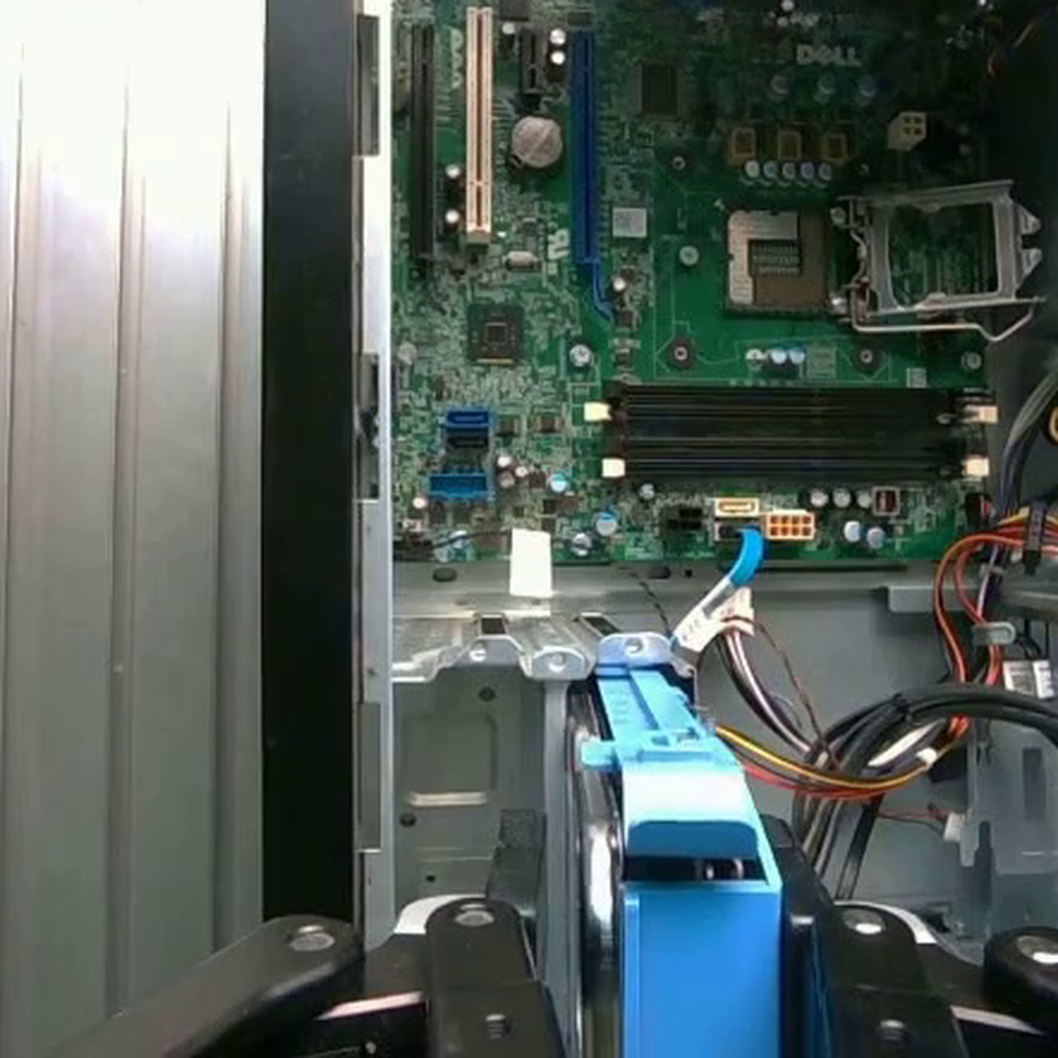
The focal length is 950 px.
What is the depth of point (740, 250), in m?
0.372
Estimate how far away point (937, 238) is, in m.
0.373
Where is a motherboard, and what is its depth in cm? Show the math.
Location: (649, 183)
Opposite edges: (695, 557), (701, 0)
Span in pixels = √((701 - 695)² + (557 - 0)²) = 557 px
True span ≈ 22.1 cm
Distance from the camera = focal length · true span / span in pixels = 950 · 22.1 / 557 = 37.7 cm
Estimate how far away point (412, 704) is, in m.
0.371
